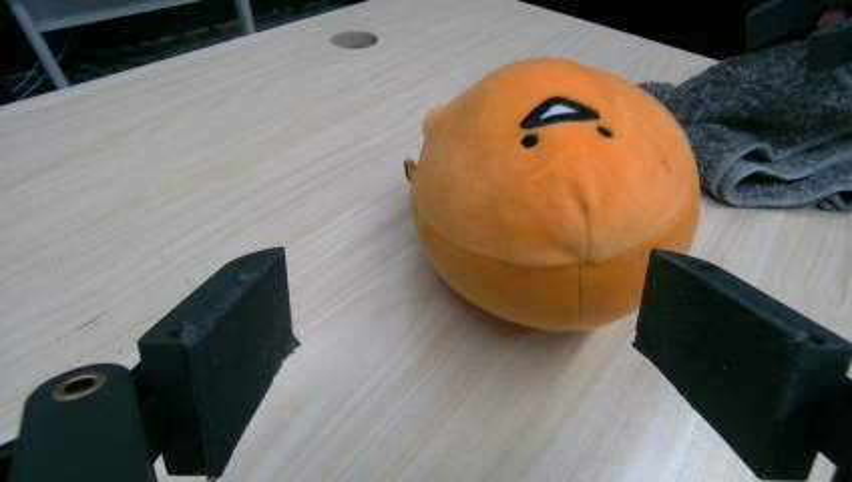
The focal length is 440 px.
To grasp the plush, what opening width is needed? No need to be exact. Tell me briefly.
Close to 110 mm.
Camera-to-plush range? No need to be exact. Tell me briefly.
Estimated at 142 mm.
